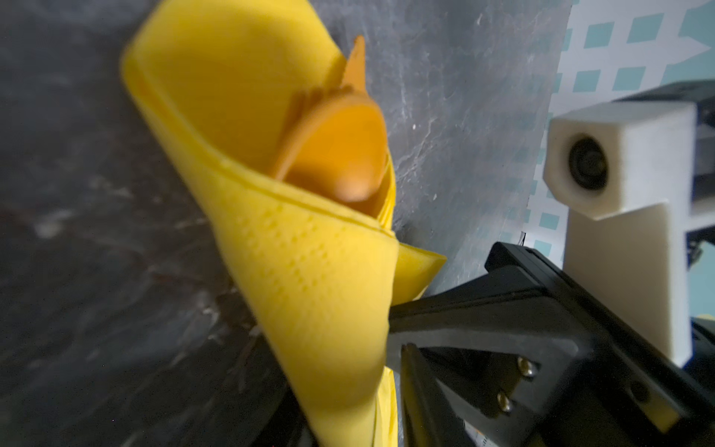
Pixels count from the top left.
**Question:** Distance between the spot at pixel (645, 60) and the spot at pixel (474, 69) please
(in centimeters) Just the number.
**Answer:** 43.8

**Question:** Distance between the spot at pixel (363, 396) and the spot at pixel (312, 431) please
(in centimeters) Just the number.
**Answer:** 1.6

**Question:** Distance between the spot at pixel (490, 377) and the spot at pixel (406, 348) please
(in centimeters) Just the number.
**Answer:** 6.1

